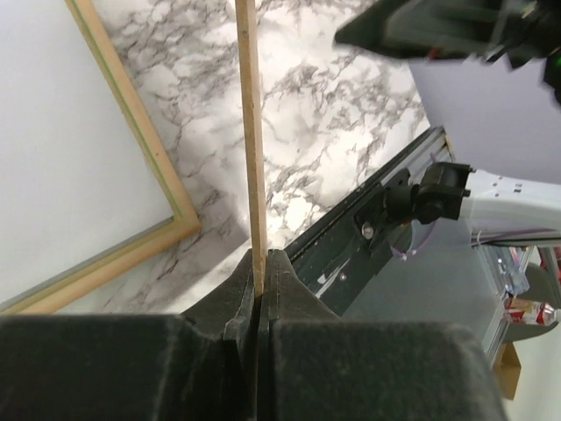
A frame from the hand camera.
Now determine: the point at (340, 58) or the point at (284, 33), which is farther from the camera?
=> The point at (340, 58)
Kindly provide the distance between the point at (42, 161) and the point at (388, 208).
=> 50.9 centimetres
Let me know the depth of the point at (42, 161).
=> 31.1 centimetres
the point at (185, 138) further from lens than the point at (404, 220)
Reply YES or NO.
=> NO
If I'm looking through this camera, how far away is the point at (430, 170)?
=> 55.3 centimetres
